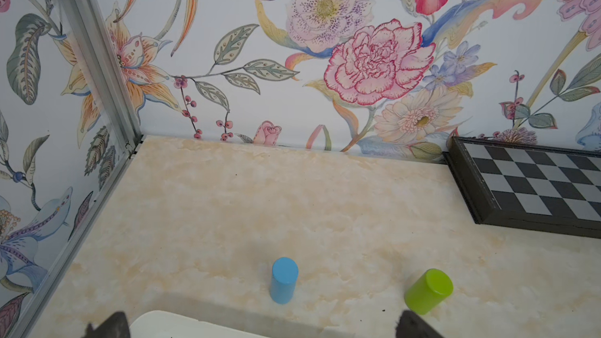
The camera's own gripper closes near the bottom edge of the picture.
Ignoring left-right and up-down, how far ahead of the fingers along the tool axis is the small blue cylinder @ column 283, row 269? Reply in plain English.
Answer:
Depth-wise, along the approach, the small blue cylinder @ column 283, row 269 lies in front of the fingers by 0.163 metres.
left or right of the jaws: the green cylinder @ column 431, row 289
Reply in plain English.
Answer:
From the hand's current position, the green cylinder @ column 431, row 289 is to the right.
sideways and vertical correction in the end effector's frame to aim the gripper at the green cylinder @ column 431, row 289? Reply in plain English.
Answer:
To line the gripper up with the green cylinder @ column 431, row 289 in its own frame, it should move 0.181 metres to the right and 0.151 metres down.
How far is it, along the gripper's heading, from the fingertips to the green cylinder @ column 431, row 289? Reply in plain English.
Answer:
The axial distance from the jaws to the green cylinder @ column 431, row 289 is 0.148 metres.
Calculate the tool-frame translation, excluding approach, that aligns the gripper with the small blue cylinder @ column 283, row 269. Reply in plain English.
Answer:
The sideways and vertical offset from the gripper's axis to the small blue cylinder @ column 283, row 269 is 0.020 metres to the right and 0.138 metres down.
